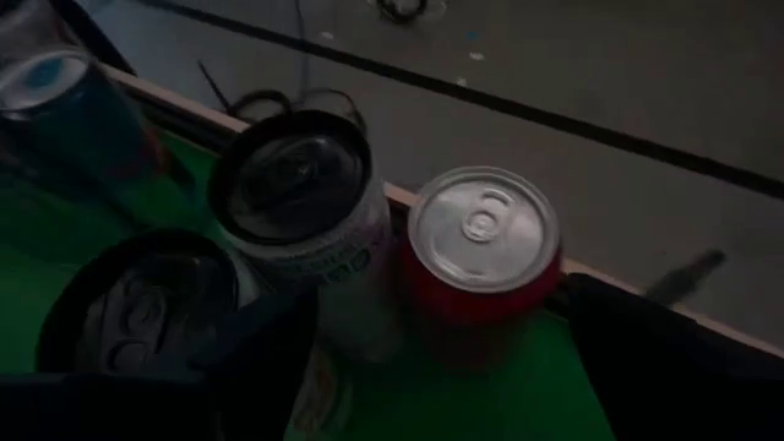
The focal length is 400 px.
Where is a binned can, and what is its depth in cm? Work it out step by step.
Location: (483, 244)
Edge pixels: (403, 268), (559, 268)
Apparent span = 559 - 403 = 156 px
Physical span ≈ 5.8 cm
Distance from the camera = focal length · physical span / apparent span = 400 · 5.8 / 156 = 14.9 cm
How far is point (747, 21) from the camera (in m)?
1.608
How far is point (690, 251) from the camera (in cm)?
113.2
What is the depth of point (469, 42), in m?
1.759
